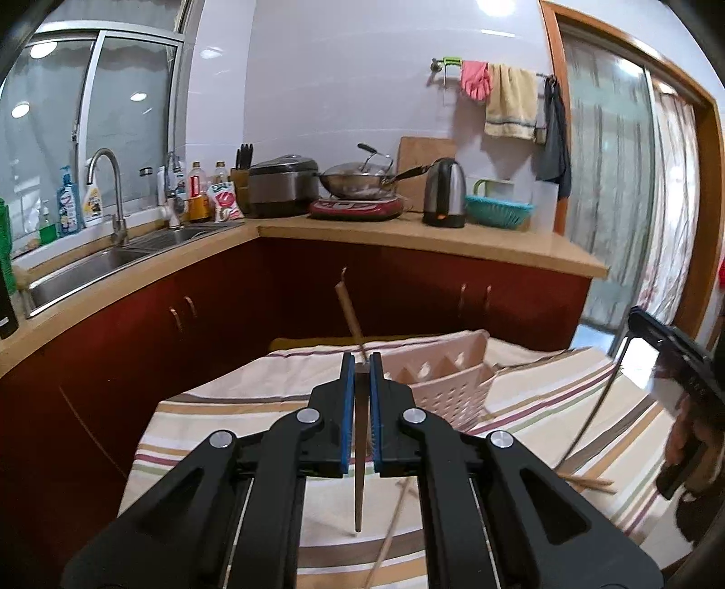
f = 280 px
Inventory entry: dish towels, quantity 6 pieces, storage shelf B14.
Operator: Please compute the straight-line distance between the surface at (356, 157) and the striped cloth near (236, 408).
Robot: 121.1 centimeters
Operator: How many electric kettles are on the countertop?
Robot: One
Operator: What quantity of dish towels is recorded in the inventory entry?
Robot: The recorded quantity of dish towels is 6 pieces.
Operator: What depth does the camera see the striped cloth near (236, 408) at?
Robot: 40.4 centimeters
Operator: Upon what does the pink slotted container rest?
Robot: A striped cloth
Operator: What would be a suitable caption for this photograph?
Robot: Robot gripper at work in a home kitchen
Operator: I want to know how far the surface at (495, 421) is from the camera.
Robot: 38.3 centimeters
Operator: Does the gap between the lens and the surface at (188, 143) exceed 210 centimeters? Reply YES or NO.
Robot: NO
